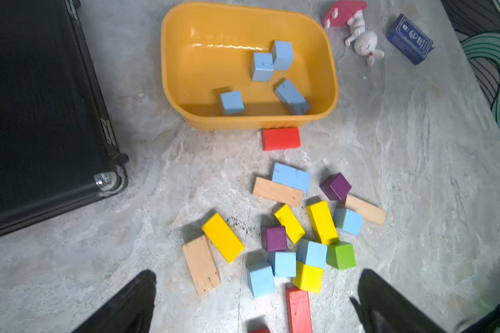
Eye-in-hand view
> Which direction, right or left, in the image should the purple cube @ column 336, row 186 be carried to place it onto the wooden block @ column 196, row 249?
[A] left
[B] right
A
> To list the wooden block @ column 196, row 249 ahead of the blue brick @ column 289, row 176 when naming things across the image from one edge to the other, which edge, left or right, do you begin at?
[A] left
[B] right
A
> Suppose the image is rotated 180 degrees. Which of the wooden block @ column 196, row 249 or the blue brick @ column 289, row 176 would end up nearer the top edge?
[A] the wooden block
[B] the blue brick
A
> Say the purple cube @ column 336, row 186 is blown rightward. Does it drift toward the edge or the middle of the image?
[A] the middle
[B] the edge
B
